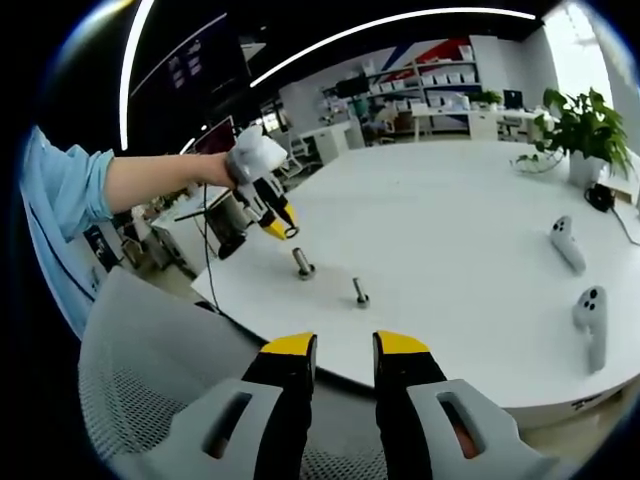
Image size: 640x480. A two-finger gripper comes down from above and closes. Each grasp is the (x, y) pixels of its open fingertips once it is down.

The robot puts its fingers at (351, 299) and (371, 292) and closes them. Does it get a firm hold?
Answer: Yes

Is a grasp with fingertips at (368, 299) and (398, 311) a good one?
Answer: No

